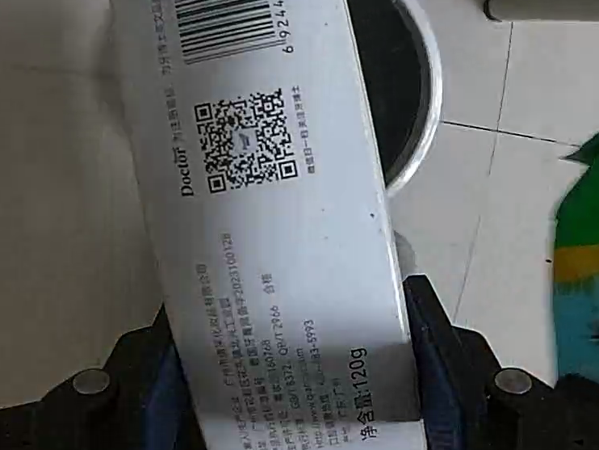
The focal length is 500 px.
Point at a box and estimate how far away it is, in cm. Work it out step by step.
Position in the image: (257, 167)
Opposite edges: (164, 296), (393, 247)
Span in pixels = sqrt((393 - 164)^2 + (296 - 247)^2) = 234 px
Actual span ≈ 5.1 cm
Distance = focal length * actual span / span in pixels = 500 * 5.1 / 234 = 10.9 cm
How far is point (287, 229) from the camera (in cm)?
10.4
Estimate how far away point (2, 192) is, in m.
0.587
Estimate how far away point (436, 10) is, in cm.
67.4
